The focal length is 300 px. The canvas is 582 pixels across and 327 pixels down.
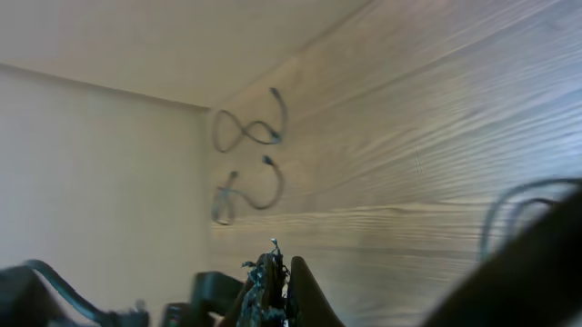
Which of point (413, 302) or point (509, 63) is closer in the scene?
point (509, 63)

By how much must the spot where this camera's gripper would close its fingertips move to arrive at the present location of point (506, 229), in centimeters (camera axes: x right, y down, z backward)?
(28.0, 5.2, -28.1)

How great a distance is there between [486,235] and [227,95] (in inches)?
30.40

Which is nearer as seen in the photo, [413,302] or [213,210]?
[413,302]

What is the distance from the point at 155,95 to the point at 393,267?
80.0 cm

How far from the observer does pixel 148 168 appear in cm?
90.4

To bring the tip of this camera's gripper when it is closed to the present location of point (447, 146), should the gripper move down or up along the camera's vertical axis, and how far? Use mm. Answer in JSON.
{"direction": "up", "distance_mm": 57}

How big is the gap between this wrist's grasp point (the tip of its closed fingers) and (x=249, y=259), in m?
0.76

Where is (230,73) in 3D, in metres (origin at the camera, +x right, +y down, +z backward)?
(-0.154, -0.238, -0.788)

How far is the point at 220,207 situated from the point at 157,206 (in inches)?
7.43

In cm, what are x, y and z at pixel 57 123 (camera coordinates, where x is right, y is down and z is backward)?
(-59.8, -9.9, -75.8)

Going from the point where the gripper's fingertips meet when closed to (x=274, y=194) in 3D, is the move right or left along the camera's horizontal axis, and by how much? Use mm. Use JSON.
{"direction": "left", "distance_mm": 35}

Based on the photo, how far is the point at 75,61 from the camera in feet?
2.23

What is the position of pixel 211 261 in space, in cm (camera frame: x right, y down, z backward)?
(-25.5, 32.9, -97.7)

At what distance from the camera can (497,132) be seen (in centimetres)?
38.7

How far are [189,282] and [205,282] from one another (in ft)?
2.69

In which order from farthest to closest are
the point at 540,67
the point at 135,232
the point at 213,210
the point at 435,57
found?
1. the point at 213,210
2. the point at 135,232
3. the point at 435,57
4. the point at 540,67

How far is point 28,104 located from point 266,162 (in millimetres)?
605

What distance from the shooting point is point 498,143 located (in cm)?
38.5

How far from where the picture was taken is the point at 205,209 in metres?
1.01

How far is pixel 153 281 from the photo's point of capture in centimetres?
85.5

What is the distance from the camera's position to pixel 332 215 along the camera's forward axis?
59.6 centimetres

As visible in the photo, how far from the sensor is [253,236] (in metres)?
0.80

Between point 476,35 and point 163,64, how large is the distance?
65.1 cm

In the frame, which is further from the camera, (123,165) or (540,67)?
(123,165)

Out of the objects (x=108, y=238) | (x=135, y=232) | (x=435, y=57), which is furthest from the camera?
(x=135, y=232)

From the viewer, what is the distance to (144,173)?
0.89m
